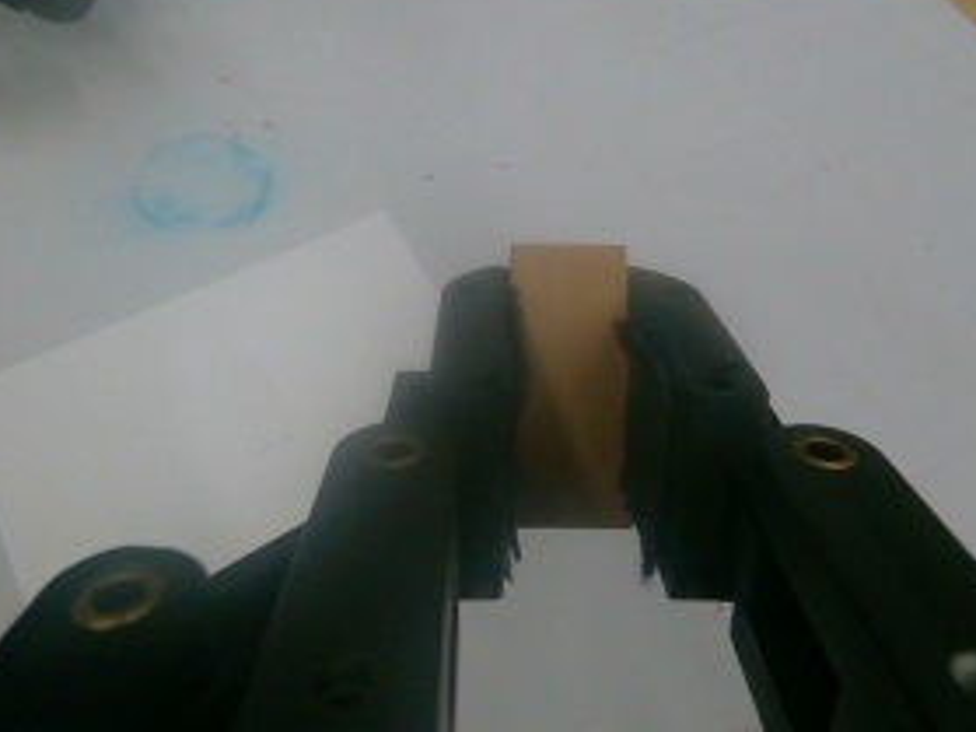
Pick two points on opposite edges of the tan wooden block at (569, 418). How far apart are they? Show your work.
Actual size ≈ 3.6 cm
Opposite edges: (568, 246), (571, 526)
Apparent size = √((571 − 568)² + (526 − 246)²) = 280 px
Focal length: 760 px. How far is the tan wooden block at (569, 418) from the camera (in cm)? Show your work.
Depth = focal length × actual size / apparent size = 760 × 3.6 / 280 = 9.8 cm
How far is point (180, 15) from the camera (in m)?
0.32
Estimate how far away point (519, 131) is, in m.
0.31
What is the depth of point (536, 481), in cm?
9.5
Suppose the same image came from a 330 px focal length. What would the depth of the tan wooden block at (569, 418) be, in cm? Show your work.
Depth = focal length × actual size / apparent size = 330 × 3.6 / 280 = 4.2 cm
